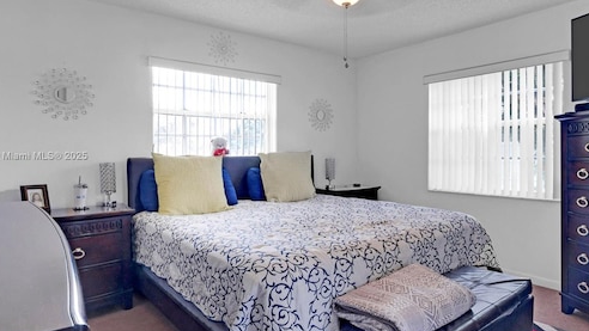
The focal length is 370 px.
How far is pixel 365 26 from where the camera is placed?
3.75 meters

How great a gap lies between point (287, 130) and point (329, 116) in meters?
0.70

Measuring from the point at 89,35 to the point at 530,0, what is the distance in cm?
373

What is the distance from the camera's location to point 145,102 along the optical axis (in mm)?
3512

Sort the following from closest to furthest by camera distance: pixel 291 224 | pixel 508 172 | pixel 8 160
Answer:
pixel 291 224 → pixel 8 160 → pixel 508 172

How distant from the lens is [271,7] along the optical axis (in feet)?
10.7

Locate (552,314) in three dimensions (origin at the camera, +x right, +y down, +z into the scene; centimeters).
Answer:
(193, 112, 271)

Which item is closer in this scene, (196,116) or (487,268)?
(487,268)

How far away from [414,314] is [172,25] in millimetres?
3286

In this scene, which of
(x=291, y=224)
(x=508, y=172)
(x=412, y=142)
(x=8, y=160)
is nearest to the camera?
(x=291, y=224)

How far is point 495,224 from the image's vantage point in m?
3.66

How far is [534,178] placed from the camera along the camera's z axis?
334 centimetres

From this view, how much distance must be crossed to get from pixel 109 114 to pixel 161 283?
5.29 feet

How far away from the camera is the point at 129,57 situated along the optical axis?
134 inches

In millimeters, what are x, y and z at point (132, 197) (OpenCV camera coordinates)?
(-1386, 275, 3303)

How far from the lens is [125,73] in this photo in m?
3.40

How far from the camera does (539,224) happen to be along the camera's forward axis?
131 inches

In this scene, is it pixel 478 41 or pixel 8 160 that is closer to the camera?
pixel 8 160

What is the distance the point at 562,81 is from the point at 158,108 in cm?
369

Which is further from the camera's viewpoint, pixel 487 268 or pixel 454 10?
pixel 454 10

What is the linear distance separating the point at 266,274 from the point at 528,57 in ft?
10.5

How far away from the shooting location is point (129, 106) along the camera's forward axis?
3.44 meters

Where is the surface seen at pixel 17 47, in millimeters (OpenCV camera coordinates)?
(-2098, -903, 2947)
